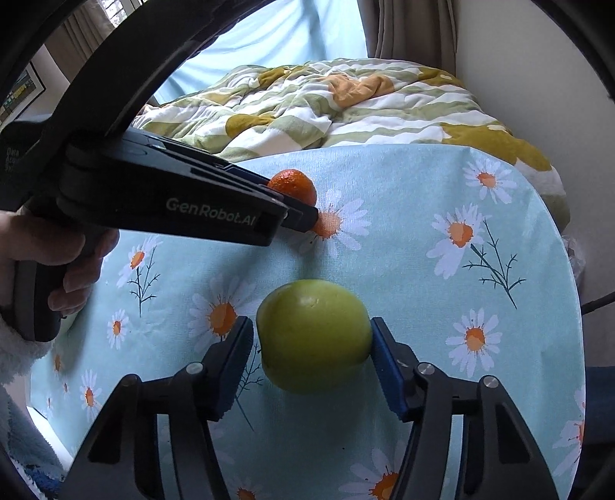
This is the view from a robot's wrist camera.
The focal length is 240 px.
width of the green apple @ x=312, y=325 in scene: 4.8 cm
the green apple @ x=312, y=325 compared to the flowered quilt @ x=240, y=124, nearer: The green apple
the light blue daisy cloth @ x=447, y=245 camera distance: 14.0 cm
